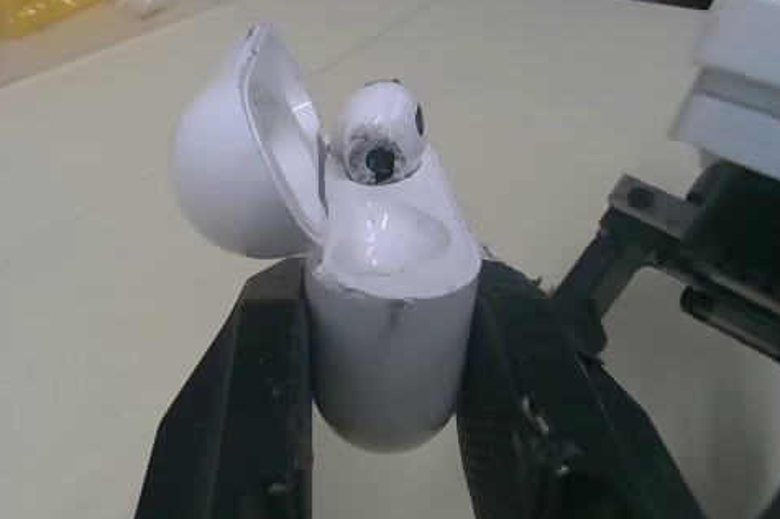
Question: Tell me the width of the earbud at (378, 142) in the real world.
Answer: Roughly 0.5 in.

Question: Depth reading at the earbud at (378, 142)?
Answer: I'd say 3.2 in.

